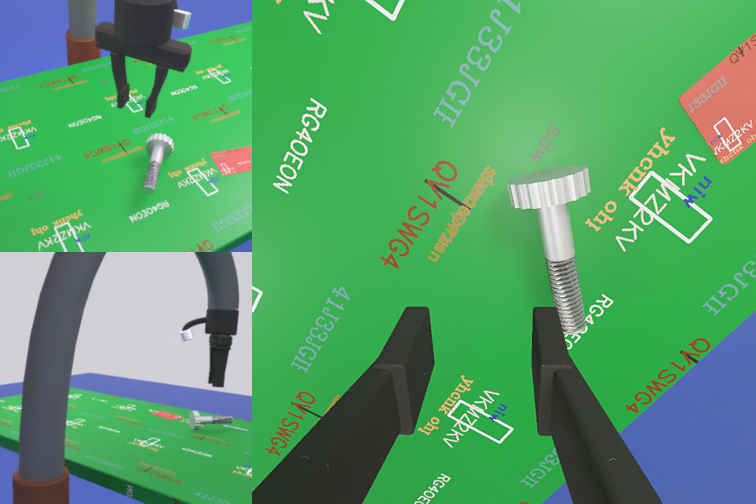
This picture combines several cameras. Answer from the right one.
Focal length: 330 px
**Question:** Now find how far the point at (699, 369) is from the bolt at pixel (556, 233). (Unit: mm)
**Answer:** 1272 mm

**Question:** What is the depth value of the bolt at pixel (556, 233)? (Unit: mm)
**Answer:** 200 mm

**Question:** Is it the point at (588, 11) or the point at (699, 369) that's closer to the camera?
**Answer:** The point at (588, 11)

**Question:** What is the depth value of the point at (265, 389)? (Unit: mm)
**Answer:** 290 mm

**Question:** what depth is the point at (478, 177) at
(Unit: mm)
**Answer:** 223 mm

